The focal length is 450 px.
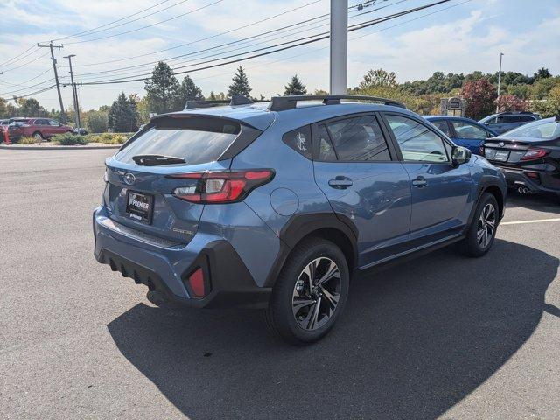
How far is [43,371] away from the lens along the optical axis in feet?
9.51

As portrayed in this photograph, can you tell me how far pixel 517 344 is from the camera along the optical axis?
10.7 ft

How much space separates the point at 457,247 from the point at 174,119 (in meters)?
3.59

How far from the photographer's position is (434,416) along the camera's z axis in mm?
2477

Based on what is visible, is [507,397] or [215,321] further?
[215,321]

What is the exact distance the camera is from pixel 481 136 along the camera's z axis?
32.9 feet

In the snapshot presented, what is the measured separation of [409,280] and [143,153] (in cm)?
285

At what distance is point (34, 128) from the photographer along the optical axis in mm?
32688

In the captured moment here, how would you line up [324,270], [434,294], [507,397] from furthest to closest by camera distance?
[434,294] > [324,270] > [507,397]

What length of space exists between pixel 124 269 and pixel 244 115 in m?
1.38

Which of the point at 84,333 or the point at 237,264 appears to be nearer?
the point at 237,264

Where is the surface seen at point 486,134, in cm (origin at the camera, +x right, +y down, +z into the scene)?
(469, -172, 1009)

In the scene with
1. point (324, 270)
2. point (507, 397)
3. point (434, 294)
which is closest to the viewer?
point (507, 397)

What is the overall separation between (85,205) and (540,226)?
7.53 m

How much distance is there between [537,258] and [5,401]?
5.24 metres

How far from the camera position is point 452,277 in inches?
179

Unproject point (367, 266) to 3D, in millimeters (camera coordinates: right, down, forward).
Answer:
(721, 463, 3650)

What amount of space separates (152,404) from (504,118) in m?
24.6

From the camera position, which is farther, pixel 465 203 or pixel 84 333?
pixel 465 203

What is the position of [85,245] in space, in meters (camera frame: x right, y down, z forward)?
(-2.44, 0.44, 5.58)

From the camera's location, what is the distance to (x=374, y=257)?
12.1ft

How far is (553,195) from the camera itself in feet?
24.7

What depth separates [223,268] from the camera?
8.91 ft
